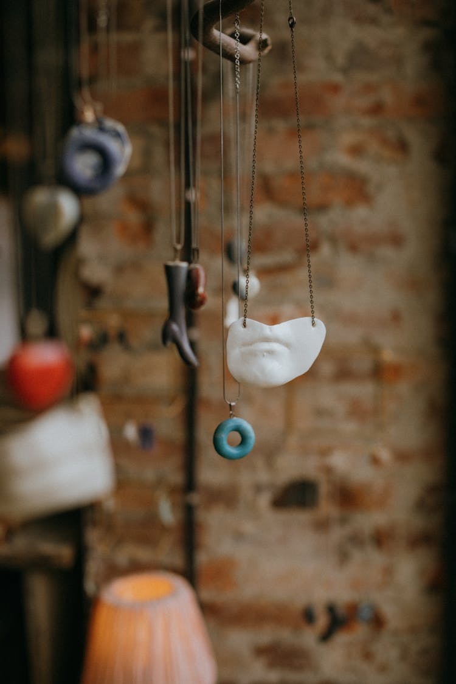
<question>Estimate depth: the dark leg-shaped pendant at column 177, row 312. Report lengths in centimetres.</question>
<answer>About 51.3 cm.</answer>
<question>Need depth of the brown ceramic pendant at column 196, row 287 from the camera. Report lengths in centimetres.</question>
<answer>About 50.4 cm.</answer>
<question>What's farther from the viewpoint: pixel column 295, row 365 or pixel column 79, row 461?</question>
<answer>Pixel column 79, row 461.</answer>
